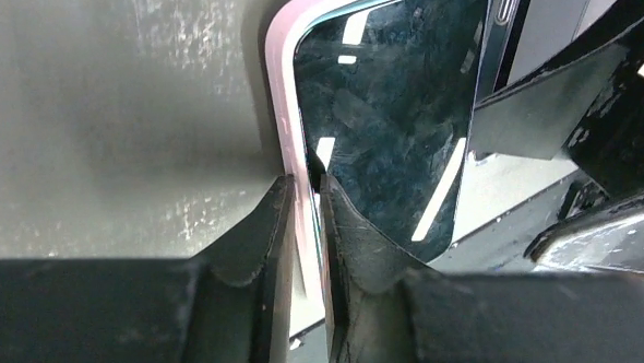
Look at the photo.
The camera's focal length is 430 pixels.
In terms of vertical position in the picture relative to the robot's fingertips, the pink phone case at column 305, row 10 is further up.
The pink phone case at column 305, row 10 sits 6 cm from the gripper's fingertips.
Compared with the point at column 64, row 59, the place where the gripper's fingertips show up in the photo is lower.
